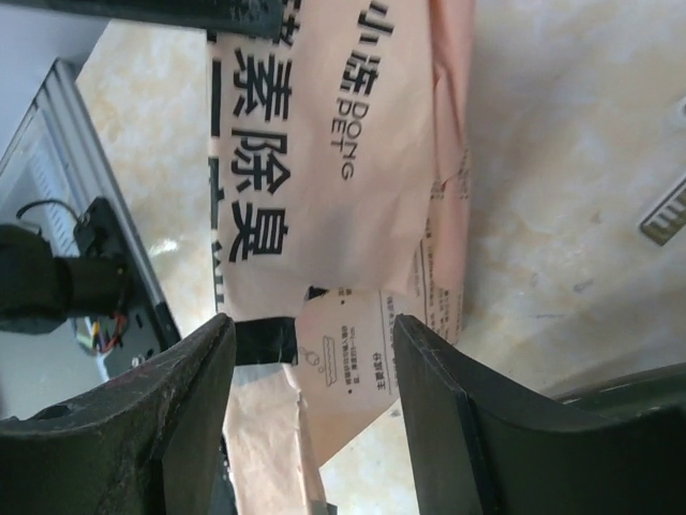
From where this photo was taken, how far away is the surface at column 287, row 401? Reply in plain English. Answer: The distance between the camera and the surface at column 287, row 401 comes out to 17.9 cm.
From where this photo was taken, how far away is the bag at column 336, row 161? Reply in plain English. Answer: The distance between the camera and the bag at column 336, row 161 comes out to 18.6 cm.
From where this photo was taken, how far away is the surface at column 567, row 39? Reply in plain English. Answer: The distance between the camera and the surface at column 567, row 39 comes out to 26.4 cm.
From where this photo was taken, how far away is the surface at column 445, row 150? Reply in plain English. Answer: The distance between the camera and the surface at column 445, row 150 comes out to 20.8 cm.
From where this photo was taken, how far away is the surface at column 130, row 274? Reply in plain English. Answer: The distance between the camera and the surface at column 130, row 274 comes out to 46.7 cm.
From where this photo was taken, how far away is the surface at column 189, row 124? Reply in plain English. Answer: The distance between the camera and the surface at column 189, row 124 comes out to 43.5 cm.
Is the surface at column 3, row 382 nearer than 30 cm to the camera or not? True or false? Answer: False.
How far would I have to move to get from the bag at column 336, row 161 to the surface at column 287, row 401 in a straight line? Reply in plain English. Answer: Going straight from the bag at column 336, row 161 to the surface at column 287, row 401 covers 9.6 cm.
